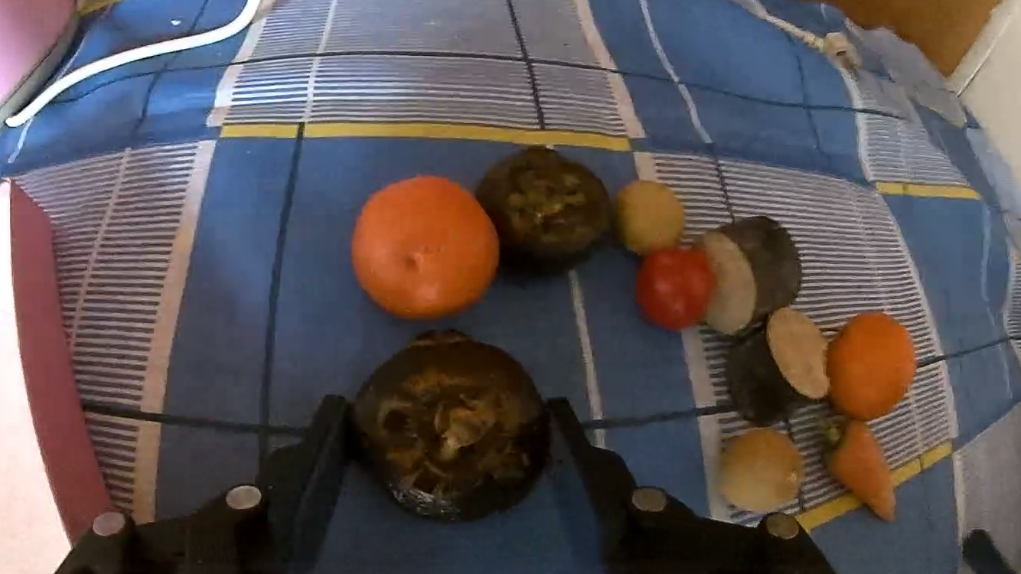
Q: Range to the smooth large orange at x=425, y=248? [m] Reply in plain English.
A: Measured from the camera, the smooth large orange at x=425, y=248 is 0.113 m away.
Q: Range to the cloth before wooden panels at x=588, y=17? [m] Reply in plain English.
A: Measured from the camera, the cloth before wooden panels at x=588, y=17 is 0.212 m away.
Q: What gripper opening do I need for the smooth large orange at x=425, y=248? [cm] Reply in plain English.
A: To grasp the smooth large orange at x=425, y=248, the gripper must open about 3.8 cm.
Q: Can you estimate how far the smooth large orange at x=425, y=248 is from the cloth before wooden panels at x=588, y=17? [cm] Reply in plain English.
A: The straight-line distance between the cloth before wooden panels at x=588, y=17 and the smooth large orange at x=425, y=248 is 18.3 cm.
